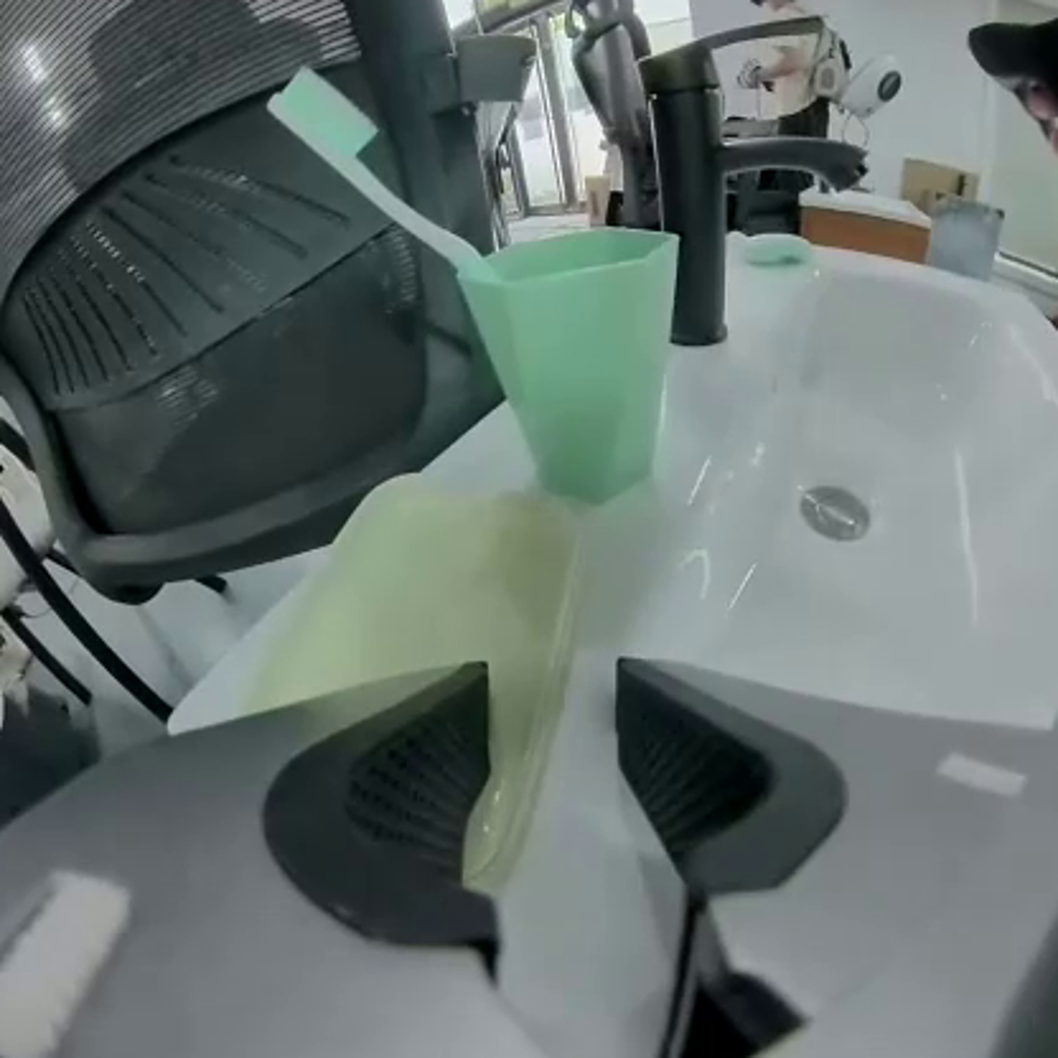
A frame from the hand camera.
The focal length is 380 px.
- the green cup grasp width: 5.7 centimetres
- the green cup distance to camera: 10.1 centimetres
- the green cup actual length: 10.1 centimetres
